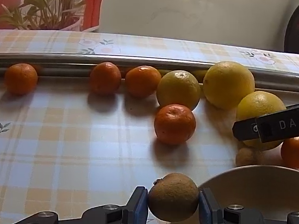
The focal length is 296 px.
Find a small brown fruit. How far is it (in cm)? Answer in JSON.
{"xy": [173, 197], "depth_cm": 13.9}
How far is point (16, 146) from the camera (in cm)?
24.0
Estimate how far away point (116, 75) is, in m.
0.312
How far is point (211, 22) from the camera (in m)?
1.501
